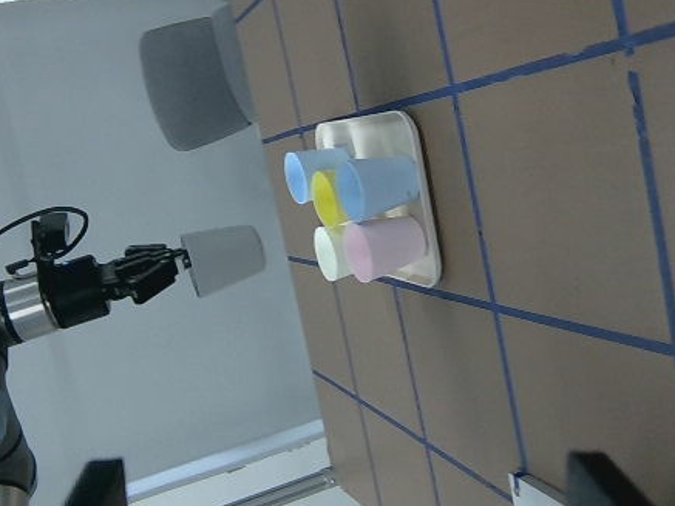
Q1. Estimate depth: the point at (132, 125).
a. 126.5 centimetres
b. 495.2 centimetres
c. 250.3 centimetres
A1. c

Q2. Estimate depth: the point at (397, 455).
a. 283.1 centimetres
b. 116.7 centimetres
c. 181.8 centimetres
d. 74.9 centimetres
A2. b

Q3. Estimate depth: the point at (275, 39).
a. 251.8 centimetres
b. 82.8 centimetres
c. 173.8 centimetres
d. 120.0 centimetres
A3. d

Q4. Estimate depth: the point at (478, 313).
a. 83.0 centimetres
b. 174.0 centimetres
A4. a

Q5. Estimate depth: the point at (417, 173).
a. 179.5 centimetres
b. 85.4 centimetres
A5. b

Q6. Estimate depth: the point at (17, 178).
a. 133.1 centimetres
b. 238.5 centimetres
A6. b

